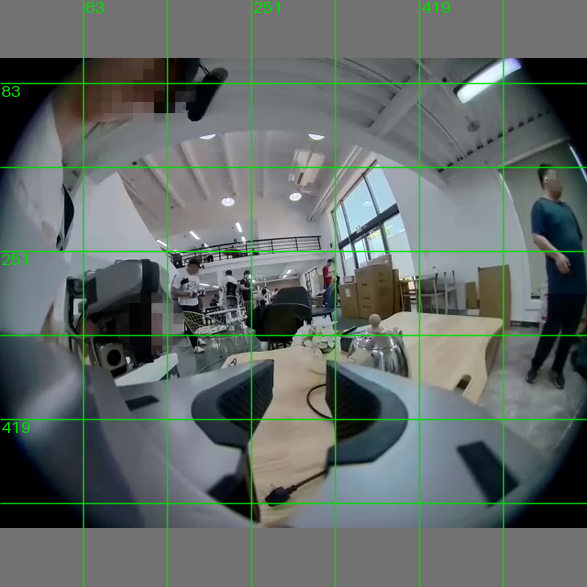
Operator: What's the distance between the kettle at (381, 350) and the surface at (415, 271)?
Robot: It comes to 327 cm.
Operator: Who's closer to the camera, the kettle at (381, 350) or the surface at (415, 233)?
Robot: The kettle at (381, 350) sits closer.
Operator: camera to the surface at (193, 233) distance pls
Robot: Close to 535 cm.
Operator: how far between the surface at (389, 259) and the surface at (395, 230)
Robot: I'd say 138 cm.
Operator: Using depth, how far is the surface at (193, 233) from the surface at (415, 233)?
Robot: Somewhere around 813 cm.
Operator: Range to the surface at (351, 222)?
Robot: It's roughly 496 cm from the lens.
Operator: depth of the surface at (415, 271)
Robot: About 236 cm from the camera.
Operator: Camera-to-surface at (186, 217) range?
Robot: About 474 cm from the camera.
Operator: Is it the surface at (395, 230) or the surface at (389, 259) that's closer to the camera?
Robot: The surface at (389, 259), it seems.
